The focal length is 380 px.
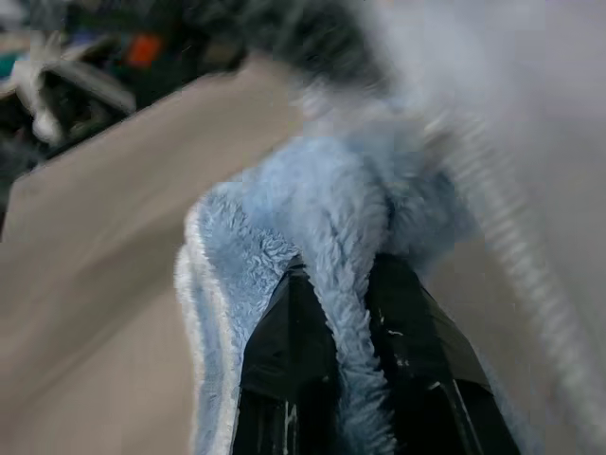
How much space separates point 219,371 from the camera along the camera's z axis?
10.4 cm

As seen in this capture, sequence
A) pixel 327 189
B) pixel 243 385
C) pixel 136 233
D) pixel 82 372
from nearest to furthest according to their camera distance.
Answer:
1. pixel 243 385
2. pixel 327 189
3. pixel 82 372
4. pixel 136 233

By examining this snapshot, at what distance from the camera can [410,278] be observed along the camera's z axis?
0.068 m

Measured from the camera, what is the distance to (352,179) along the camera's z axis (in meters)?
0.075

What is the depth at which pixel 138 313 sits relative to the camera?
8.89 inches

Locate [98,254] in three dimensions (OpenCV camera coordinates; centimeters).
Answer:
(-16.1, 2.2, 29.8)

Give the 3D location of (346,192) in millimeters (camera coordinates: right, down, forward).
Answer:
(9, -7, 73)

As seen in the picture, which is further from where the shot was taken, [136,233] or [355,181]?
[136,233]

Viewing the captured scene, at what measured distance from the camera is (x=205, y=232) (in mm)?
115

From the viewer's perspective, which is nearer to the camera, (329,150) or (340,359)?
(340,359)

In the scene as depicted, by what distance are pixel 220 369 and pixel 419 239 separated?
6.5 centimetres

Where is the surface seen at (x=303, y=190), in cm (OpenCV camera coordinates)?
(0.1, -0.8, 8.4)

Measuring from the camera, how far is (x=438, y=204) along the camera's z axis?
78 millimetres

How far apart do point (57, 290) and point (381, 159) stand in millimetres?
288

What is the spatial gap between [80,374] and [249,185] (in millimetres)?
173

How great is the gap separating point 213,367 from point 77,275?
0.757ft

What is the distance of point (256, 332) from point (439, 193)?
47 millimetres

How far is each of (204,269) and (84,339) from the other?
0.162 meters

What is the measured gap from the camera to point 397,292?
6.4 cm

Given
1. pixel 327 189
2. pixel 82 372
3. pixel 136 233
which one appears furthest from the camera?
pixel 136 233

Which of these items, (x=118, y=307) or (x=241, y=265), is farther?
(x=118, y=307)

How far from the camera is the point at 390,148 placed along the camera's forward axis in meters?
0.081

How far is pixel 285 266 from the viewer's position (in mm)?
89
